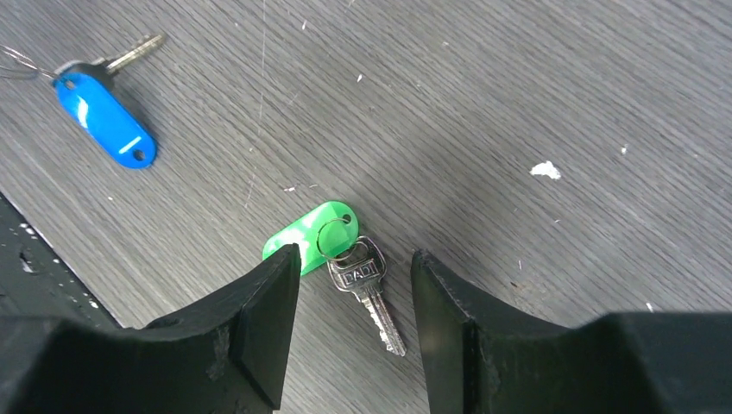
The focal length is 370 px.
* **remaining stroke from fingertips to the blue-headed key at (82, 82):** 6 centimeters
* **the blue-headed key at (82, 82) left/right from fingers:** left by 12 centimeters
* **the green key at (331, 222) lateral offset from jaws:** left by 1 centimeter
